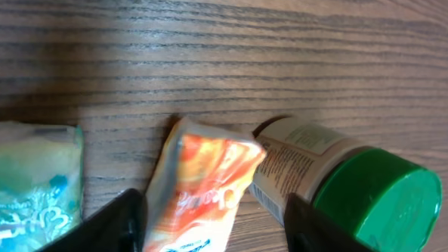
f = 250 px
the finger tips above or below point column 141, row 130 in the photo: below
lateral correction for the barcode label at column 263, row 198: right
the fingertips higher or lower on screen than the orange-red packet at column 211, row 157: lower
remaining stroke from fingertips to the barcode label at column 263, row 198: 4.1 cm
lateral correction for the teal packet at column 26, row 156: left by 6.9 cm
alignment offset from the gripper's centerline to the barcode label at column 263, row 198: right by 3.1 cm and down by 3.8 cm
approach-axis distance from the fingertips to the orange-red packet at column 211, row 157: 3.2 cm
